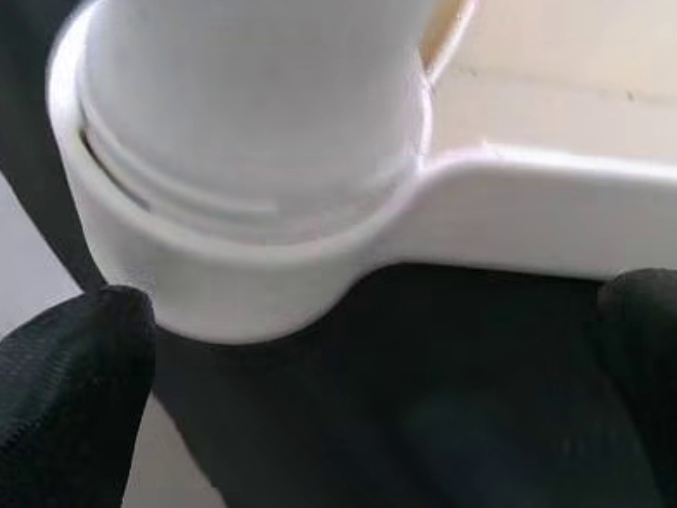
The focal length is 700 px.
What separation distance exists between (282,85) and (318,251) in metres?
0.028

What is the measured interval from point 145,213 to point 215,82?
24 millimetres

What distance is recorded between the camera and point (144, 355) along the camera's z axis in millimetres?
92

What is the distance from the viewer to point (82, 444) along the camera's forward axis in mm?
75

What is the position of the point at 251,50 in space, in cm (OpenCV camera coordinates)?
(-1.0, -2.3, 8.0)

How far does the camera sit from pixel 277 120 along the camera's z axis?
0.088 m

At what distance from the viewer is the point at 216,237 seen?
9.8 cm

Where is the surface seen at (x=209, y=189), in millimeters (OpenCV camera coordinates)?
(-18, -9, 94)

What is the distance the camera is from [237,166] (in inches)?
3.64

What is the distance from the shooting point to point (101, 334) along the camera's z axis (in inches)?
3.22

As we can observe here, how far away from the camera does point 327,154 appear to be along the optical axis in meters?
0.095

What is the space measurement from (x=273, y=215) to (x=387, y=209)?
0.020 meters

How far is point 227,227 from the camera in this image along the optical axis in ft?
0.317

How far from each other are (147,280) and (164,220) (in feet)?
0.055

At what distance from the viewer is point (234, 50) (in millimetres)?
80

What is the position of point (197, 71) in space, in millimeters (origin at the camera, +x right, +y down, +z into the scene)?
(-17, -22, 84)

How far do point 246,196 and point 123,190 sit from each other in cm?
1.8
